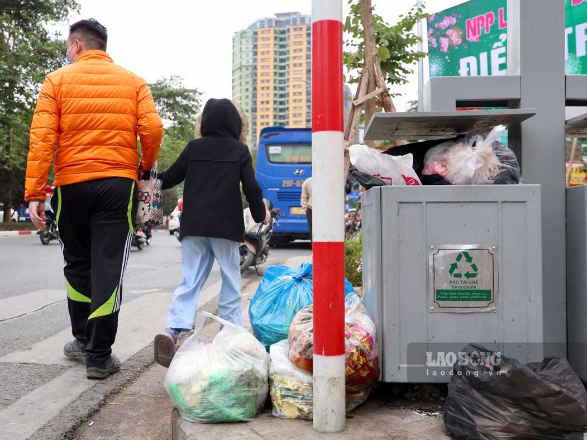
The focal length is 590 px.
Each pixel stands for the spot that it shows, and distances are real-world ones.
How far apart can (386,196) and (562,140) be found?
3.77 feet

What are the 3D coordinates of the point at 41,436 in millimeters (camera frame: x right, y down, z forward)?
(-1144, 983, 2698)

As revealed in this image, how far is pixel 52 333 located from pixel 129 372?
145 cm

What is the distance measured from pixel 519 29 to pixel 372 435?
2.29m

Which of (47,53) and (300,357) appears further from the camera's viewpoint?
(47,53)

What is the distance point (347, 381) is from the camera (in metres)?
2.65

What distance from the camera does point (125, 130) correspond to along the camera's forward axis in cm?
362

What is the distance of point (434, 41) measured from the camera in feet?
39.5

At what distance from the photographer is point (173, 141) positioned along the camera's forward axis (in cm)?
4566

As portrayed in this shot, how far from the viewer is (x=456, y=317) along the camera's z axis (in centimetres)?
274

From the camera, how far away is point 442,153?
3013mm

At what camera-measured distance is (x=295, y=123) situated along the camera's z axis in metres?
61.4

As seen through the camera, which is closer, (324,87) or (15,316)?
(324,87)

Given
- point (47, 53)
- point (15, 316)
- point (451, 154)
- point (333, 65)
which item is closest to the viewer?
point (333, 65)

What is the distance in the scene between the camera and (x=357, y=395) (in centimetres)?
273

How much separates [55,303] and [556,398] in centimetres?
544

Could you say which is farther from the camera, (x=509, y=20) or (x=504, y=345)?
(x=509, y=20)

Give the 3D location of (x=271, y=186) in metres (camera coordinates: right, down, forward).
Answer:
(-0.64, -0.97, 17.04)

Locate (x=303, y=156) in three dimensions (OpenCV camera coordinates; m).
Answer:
(0.29, -1.85, 17.16)

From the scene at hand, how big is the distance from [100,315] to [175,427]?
43.7 inches

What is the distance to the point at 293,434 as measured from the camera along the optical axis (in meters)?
2.41

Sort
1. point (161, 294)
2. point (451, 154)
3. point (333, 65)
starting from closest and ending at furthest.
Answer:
point (333, 65)
point (451, 154)
point (161, 294)

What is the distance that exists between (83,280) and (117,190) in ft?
2.08
